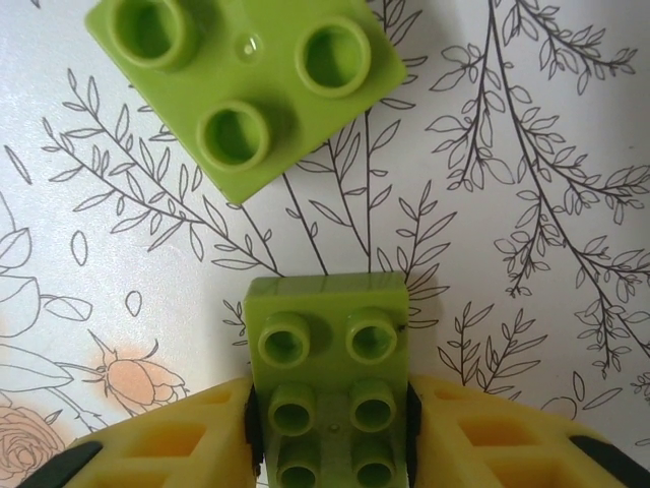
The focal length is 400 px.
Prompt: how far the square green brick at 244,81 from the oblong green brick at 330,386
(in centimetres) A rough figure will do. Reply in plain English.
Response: roughly 6 centimetres

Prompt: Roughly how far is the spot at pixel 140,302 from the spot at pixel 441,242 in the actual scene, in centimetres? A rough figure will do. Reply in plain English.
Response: Around 7 centimetres, point to point.

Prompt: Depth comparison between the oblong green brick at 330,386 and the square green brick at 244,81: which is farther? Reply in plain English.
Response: The oblong green brick is deeper.

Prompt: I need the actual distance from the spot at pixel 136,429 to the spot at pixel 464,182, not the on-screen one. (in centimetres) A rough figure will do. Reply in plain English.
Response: roughly 8 centimetres

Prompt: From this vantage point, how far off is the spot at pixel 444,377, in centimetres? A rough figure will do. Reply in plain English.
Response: 9 centimetres or so.

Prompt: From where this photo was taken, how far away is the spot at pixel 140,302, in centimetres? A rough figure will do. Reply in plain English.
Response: Looks like 9 centimetres.

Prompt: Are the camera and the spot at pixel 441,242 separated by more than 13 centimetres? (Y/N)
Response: N

